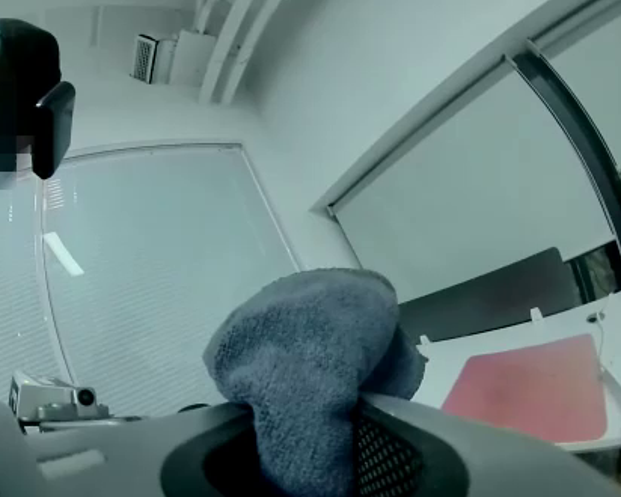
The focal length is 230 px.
Compute the depth of the spot at pixel column 226, row 184 in camera coordinates. The range from the camera to the spot at pixel column 226, row 184 is 127.0 cm.
Which one is less deep in the scene, the cloth at column 305, row 371 or the spot at pixel column 196, row 423? Comparing the cloth at column 305, row 371 and the spot at pixel column 196, row 423, the smaller distance from the camera belongs to the spot at pixel column 196, row 423.
The spot at pixel column 404, row 113 — depth? The distance between the lens and the spot at pixel column 404, row 113 is 89.4 cm.
